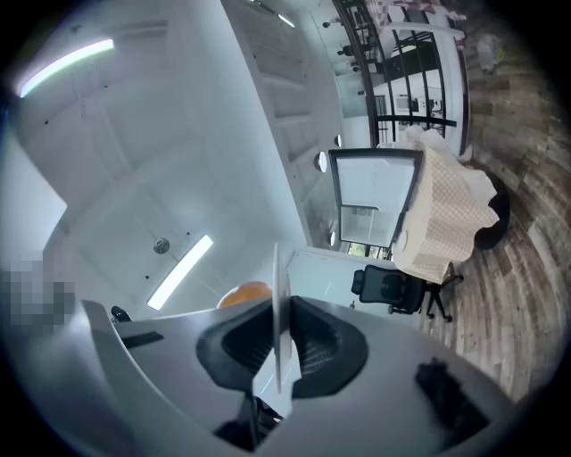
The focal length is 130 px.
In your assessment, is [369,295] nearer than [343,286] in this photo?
Yes

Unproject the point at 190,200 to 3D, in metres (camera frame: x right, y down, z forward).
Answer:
(-1.762, -0.508, 2.137)

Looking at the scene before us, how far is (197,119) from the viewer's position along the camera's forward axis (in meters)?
1.772

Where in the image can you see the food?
(245,294)

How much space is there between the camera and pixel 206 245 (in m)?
1.682

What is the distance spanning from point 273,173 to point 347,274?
2001 mm

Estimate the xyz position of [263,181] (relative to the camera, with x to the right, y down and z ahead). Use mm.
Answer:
(-388, -779, 2170)

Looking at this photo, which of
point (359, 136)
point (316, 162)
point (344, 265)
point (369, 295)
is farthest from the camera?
point (359, 136)

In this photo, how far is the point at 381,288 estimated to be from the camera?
1.415 meters

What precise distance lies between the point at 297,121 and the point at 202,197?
3472 mm

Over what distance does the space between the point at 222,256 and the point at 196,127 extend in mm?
2702

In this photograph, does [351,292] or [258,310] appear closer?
[258,310]

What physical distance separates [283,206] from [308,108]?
3921 mm

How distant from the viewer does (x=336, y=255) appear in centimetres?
235.1

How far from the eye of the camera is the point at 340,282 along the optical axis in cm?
200.3

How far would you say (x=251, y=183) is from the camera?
2353 mm

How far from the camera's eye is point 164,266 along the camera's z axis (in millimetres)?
1812

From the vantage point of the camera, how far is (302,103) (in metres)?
3.458
